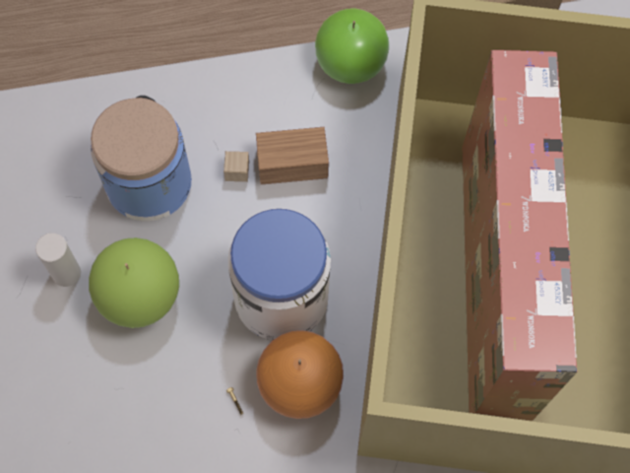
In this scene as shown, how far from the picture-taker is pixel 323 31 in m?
1.071

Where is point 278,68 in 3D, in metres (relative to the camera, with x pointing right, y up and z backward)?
(-0.038, 0.175, -1.120)

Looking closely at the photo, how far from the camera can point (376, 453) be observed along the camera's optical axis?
95.3 cm

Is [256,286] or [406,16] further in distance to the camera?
[406,16]

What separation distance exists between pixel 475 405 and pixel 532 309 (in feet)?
0.487

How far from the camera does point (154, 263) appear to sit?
0.963 m

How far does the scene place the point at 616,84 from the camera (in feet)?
3.378

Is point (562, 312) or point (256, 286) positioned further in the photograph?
point (256, 286)

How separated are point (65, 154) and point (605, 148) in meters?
0.544

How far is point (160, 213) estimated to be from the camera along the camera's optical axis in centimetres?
103.8

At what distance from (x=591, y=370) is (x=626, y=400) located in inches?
1.63

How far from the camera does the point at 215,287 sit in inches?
40.54

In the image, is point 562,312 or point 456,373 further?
point 456,373

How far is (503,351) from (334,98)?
39.1 cm

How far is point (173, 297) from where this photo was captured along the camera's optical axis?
38.56 inches

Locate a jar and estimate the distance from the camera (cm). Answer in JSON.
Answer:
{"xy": [141, 159], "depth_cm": 96.3}

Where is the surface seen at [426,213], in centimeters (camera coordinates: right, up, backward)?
(11.0, 2.3, -105.7)

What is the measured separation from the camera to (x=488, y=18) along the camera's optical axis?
37.67 inches
